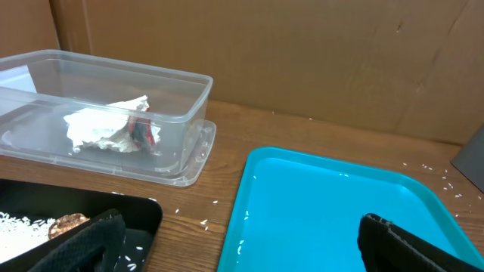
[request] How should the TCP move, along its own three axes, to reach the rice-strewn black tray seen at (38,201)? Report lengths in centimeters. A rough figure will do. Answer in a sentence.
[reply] Move the gripper 22 cm left, 11 cm down and 13 cm forward.
